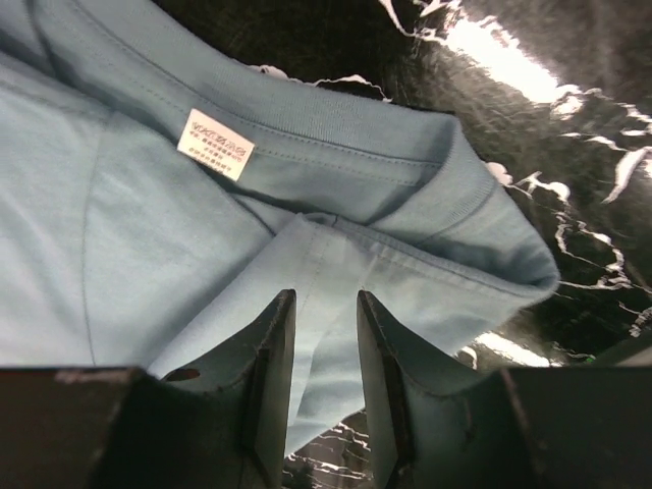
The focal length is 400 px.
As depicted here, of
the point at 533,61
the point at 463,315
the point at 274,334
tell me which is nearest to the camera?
the point at 274,334

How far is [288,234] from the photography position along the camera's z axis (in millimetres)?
164

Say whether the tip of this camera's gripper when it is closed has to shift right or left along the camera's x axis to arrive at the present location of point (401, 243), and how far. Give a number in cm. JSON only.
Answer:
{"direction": "right", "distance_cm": 3.2}

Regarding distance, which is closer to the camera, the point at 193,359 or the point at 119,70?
the point at 119,70

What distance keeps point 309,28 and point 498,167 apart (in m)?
0.09

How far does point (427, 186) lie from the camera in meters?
0.15

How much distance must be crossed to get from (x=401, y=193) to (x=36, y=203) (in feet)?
0.52

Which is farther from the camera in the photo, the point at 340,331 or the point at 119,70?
the point at 340,331

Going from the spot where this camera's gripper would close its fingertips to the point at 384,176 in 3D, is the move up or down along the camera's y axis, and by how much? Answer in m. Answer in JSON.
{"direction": "up", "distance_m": 0.048}

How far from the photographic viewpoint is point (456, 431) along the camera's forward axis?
0.05m

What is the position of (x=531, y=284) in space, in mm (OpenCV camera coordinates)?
(86, 15, 169)

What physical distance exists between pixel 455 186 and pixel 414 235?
3.1cm

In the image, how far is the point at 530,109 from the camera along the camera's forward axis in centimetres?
13.7

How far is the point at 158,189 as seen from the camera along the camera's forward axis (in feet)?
0.57

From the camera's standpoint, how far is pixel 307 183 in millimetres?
163

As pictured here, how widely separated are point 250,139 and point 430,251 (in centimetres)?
8.8

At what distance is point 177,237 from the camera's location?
18.8 centimetres

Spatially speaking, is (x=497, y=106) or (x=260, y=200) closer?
(x=497, y=106)

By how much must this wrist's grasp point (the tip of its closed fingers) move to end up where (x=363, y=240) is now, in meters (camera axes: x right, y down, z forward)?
(0.015, -0.023, 0.015)

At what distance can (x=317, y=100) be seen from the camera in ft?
0.47

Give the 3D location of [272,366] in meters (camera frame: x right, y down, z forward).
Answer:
(-0.013, 0.026, 0.090)

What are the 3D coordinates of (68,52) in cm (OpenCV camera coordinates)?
(-9.5, -7.1, 14.3)

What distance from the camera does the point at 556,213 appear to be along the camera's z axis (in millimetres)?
162

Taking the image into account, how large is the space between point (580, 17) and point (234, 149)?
0.12 metres

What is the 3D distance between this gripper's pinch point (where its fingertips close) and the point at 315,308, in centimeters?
3.8

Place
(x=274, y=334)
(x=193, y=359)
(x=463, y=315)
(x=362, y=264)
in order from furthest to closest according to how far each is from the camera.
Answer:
(x=193, y=359), (x=463, y=315), (x=362, y=264), (x=274, y=334)

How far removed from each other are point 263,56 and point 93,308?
18.0cm
